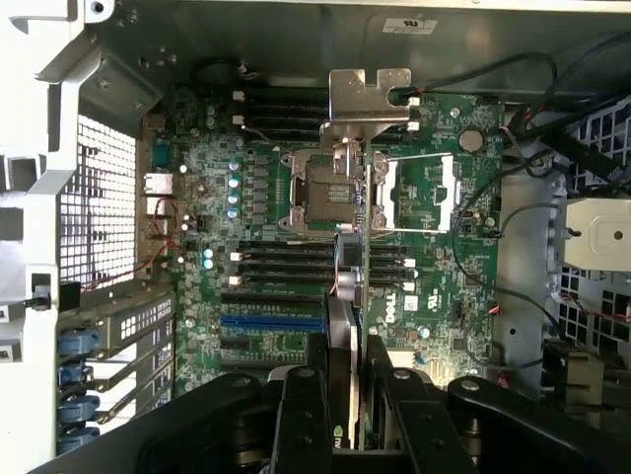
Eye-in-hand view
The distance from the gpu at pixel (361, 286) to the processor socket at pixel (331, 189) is 20.3 cm.
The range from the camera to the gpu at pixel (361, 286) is 14.6 cm.
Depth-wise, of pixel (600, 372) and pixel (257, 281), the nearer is pixel (600, 372).
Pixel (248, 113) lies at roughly 33.2 cm from the camera.
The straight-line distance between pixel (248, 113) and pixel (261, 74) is 3.3 cm.
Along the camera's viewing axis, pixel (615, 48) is 23.4 cm out.
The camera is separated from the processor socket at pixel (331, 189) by 33.9 cm.
